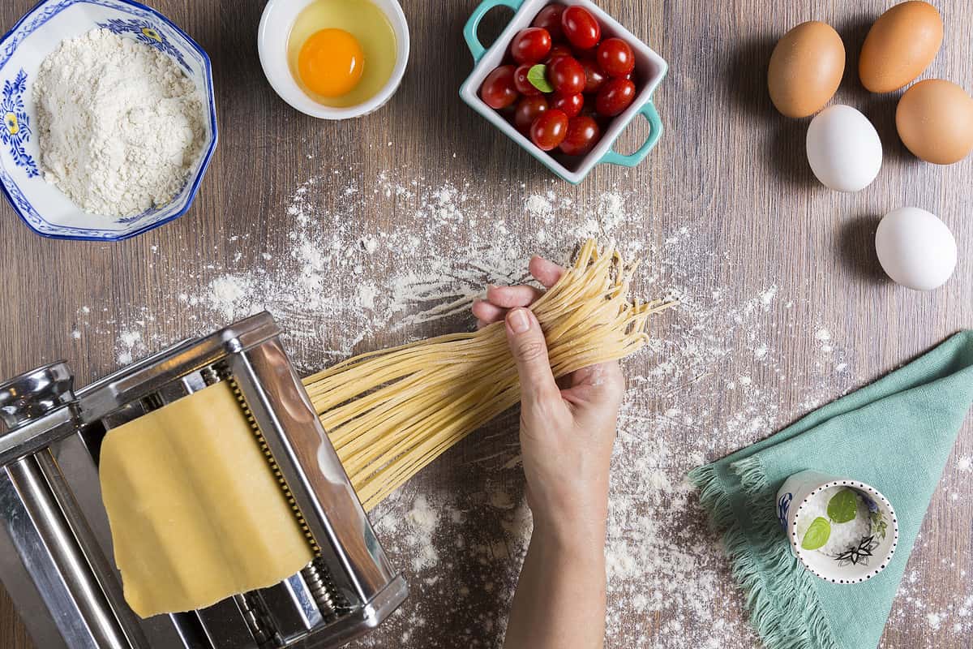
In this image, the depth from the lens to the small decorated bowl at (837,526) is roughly 48.9 cm.
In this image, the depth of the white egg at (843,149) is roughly 50.3 cm.
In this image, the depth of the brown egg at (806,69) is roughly 49.9 cm.
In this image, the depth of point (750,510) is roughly 52.9 cm.
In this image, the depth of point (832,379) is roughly 53.9 cm.
